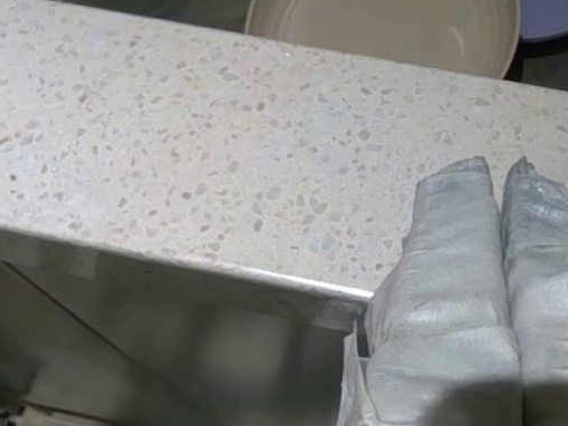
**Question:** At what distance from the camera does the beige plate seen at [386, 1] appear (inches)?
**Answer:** The depth is 20.8 in.

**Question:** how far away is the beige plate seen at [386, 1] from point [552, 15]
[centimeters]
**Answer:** Straight line: 12.9 cm.

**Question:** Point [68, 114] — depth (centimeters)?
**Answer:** Looks like 28.4 cm.

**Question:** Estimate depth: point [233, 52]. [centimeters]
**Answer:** About 28.7 cm from the camera.

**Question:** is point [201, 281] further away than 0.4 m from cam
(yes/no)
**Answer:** No

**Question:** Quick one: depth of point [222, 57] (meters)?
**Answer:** It's 0.286 m away.

